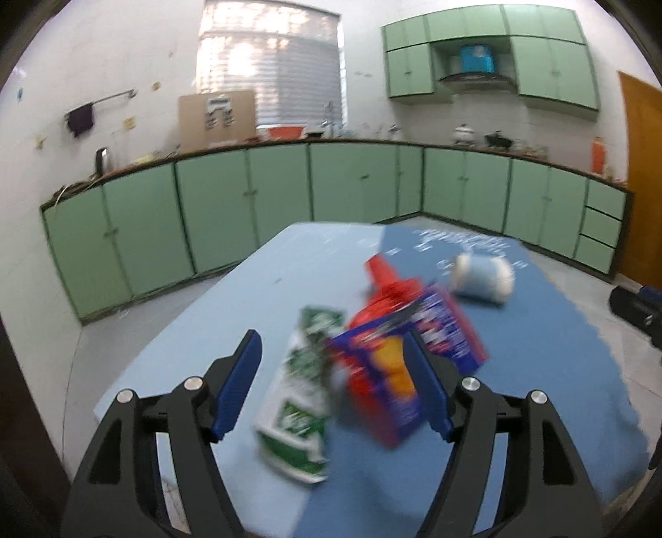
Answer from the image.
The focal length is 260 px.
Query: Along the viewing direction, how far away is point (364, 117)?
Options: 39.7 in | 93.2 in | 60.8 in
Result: 93.2 in
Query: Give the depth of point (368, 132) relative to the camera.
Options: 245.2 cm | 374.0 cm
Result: 245.2 cm
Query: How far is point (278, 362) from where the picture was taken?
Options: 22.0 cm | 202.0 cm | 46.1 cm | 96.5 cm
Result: 22.0 cm
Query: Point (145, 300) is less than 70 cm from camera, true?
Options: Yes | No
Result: No
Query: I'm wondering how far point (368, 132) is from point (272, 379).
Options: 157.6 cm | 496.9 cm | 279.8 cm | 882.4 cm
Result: 279.8 cm
